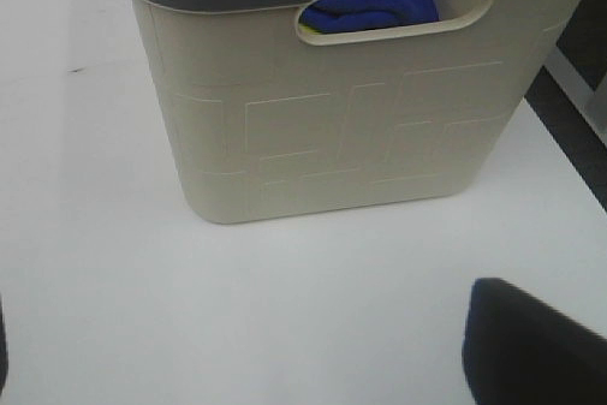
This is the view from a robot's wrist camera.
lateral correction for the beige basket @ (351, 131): Right.
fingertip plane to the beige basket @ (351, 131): 23.8 cm.
